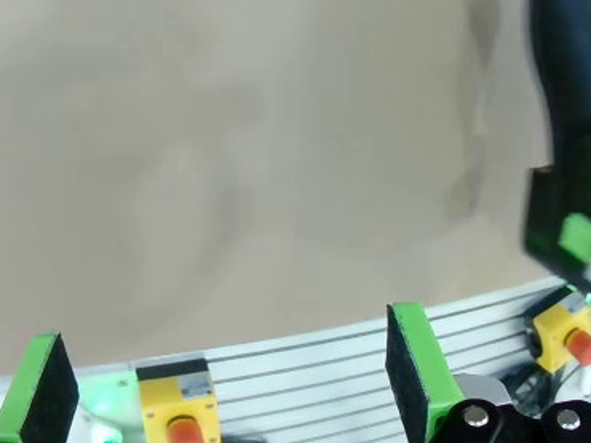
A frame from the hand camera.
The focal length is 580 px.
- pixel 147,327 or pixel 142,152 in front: pixel 142,152
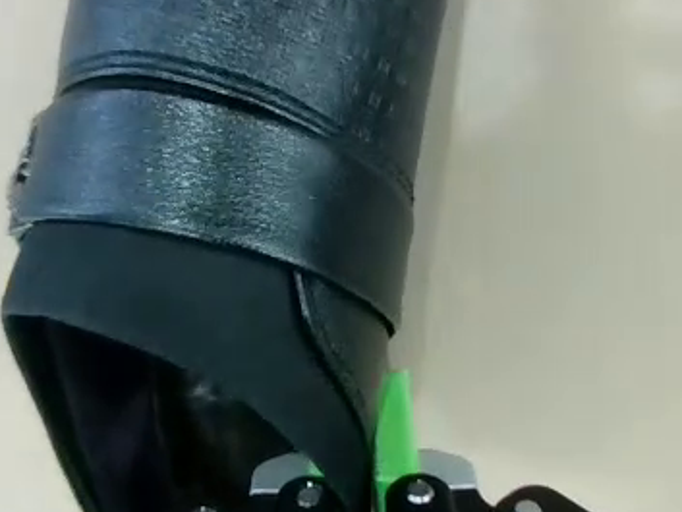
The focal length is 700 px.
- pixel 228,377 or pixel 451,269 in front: pixel 228,377
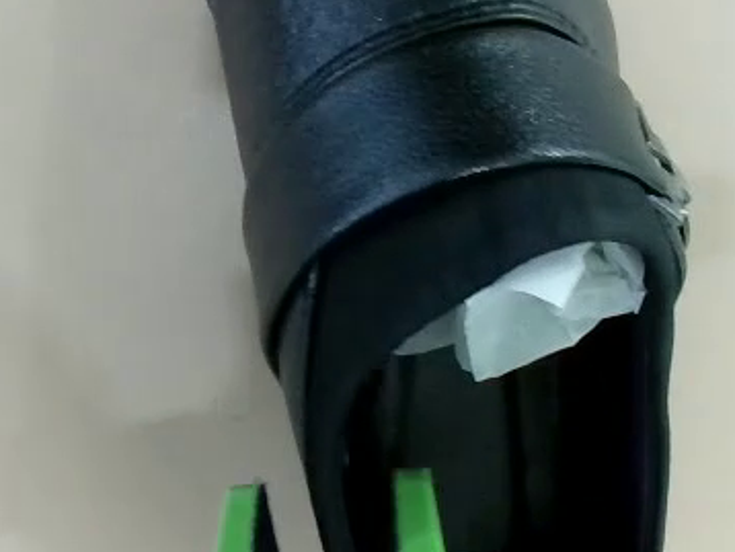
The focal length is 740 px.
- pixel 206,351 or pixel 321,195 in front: pixel 321,195
